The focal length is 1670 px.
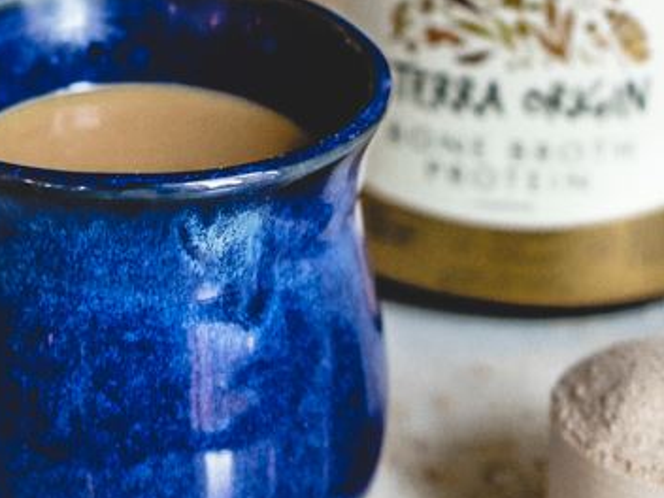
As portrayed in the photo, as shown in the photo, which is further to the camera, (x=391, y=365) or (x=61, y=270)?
(x=391, y=365)

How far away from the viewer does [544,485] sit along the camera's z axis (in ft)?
1.56

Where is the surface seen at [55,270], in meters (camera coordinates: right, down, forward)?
(-0.06, 0.00, 0.35)

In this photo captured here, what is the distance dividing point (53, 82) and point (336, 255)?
3.7 inches

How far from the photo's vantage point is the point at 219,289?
0.36 m

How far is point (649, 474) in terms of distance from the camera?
388mm

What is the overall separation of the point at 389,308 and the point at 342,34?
17 centimetres

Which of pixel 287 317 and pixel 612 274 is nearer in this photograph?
pixel 287 317

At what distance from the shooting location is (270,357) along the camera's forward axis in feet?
1.21

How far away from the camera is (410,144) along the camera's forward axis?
512 mm

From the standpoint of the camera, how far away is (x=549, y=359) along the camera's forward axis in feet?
1.76

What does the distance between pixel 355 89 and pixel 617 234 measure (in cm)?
16

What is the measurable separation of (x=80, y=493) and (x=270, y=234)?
7 centimetres

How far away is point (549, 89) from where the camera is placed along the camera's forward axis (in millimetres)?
491

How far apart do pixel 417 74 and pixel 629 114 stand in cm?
6

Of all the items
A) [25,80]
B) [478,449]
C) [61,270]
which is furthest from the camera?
[478,449]

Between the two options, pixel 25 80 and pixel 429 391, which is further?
pixel 429 391

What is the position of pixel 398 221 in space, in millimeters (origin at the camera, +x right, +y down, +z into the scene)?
(21, -9, 528)

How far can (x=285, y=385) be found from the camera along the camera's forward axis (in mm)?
372

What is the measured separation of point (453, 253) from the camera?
53cm

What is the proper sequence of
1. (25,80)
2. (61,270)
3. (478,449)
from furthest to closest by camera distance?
(478,449), (25,80), (61,270)

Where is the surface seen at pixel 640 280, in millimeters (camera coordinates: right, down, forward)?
(95, 10, 535)

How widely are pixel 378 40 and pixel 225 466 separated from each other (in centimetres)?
18
